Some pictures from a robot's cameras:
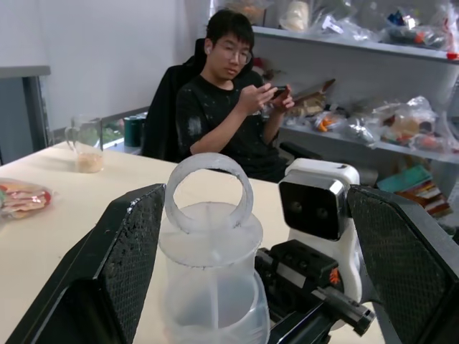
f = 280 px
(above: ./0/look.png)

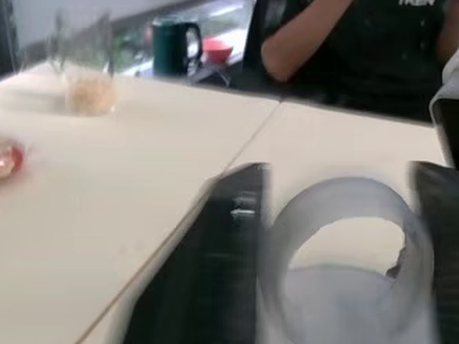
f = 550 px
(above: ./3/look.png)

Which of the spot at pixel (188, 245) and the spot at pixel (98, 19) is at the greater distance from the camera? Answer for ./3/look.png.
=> The spot at pixel (98, 19)
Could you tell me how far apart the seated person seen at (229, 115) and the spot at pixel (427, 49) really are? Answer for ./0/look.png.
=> 97.0 centimeters
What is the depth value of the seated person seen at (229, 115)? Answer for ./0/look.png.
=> 99.3 centimeters
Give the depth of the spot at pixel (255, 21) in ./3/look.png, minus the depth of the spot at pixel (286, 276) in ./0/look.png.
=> 88.7 centimeters
